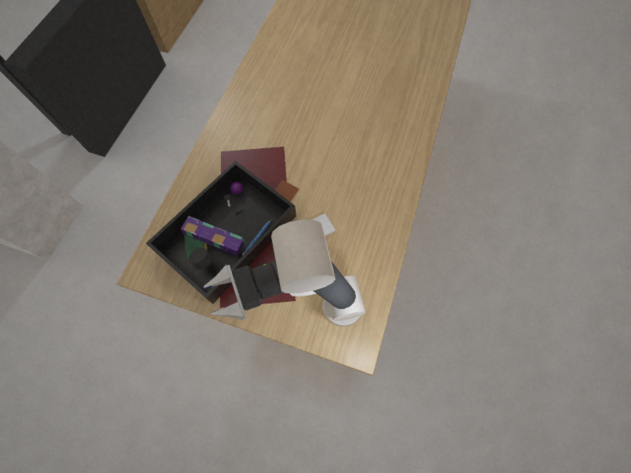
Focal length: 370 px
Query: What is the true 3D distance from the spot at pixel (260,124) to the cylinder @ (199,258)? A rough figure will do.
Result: 2 ft
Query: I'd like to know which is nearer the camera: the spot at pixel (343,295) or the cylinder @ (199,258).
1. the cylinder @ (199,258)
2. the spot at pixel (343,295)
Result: 2.
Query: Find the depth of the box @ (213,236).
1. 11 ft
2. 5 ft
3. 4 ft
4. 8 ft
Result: 3.
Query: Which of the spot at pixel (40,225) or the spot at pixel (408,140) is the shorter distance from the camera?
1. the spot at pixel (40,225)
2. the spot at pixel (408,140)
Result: 2.
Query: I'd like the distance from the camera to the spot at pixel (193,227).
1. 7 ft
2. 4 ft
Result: 2.
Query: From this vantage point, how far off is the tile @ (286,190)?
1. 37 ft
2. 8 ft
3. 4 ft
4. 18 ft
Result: 3.
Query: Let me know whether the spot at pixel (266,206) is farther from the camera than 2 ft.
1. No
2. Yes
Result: 2.
